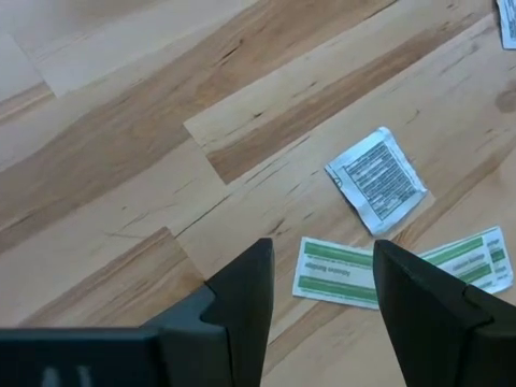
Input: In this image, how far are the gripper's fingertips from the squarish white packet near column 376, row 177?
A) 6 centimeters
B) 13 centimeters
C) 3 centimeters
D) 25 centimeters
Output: B
